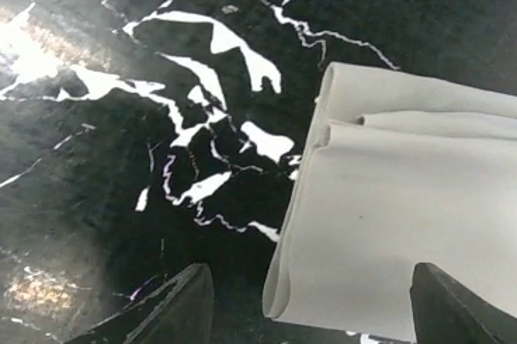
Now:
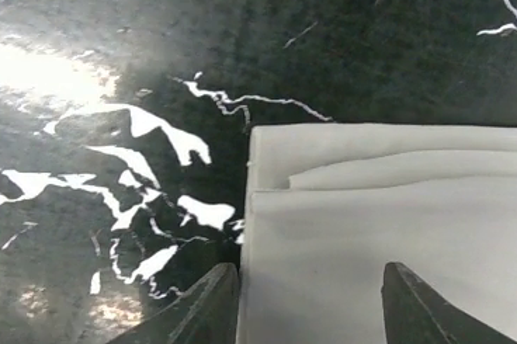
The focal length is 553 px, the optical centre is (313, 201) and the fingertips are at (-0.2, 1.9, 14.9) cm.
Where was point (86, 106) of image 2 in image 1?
[170, 12]
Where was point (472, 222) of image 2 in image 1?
[513, 186]
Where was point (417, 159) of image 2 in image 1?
[474, 119]
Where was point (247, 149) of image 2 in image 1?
[319, 84]
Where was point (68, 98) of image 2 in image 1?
[153, 1]
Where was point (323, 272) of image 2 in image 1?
[369, 219]
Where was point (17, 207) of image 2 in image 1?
[78, 106]
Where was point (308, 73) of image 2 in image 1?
[387, 20]
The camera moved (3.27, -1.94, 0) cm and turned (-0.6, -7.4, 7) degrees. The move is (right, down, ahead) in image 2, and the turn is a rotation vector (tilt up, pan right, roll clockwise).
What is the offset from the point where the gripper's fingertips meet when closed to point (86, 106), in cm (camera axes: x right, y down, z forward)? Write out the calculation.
In image 1: (170, 12)
Lens distortion: small
Without the rotation = (170, 12) rotated by (0.6, 7.4, -7) degrees = (222, 25)
Parallax in x = 222 - 86 = 136 px
Pixels from centre = 222 - 313 = -91 px
Depth = (focal length * move right - pixels from centre * move ahead) / parallax = (553 * 3.27 - (-91) * 0) / 136 = (1808.31 - 0) / 136 = 1808.31 / 136 = 13.3 cm
Right of the camera = (x - centre x) * depth / focal length = (86 - 313) * 13.3 / 553 = -5.5 cm
Down from the camera = (y - centre y) * depth / focal length = (106 - 201) * 13.3 / 553 = -2.3 cm
From the fingertips = (right, down, depth) - fingertips = (-5.5, -2.3, 13.3) - (-0.2, 1.9, 14.9) = (-5.3, -4.2, -1.6) cm
Between the fingers? no
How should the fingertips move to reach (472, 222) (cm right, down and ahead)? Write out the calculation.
In image 1: (513, 186)
Lens distortion: small
Without the rotation = (513, 186) rotated by (0.6, 7.4, -7) degrees = (594, 149)
Parallax in x = 594 - 472 = 122 px
Pixels from centre = 594 - 313 = 281 px
Depth = (focal length * move right - pixels from centre * move ahead) / parallax = (553 * 3.27 - 281 * 0) / 122 = (1808.31 - 0) / 122 = 1808.31 / 122 = 14.8 cm
Right of the camera = (x - centre x) * depth / focal length = (472 - 313) * 14.8 / 553 = 4.3 cm
Down from the camera = (y - centre y) * depth / focal length = (222 - 201) * 14.8 / 553 = 0.6 cm
From the fingertips = (right, down, depth) - fingertips = (4.3, 0.6, 14.8) - (-0.2, 1.9, 14.9) = (4.5, -1.3, -0.1) cm
Between the fingers? maybe
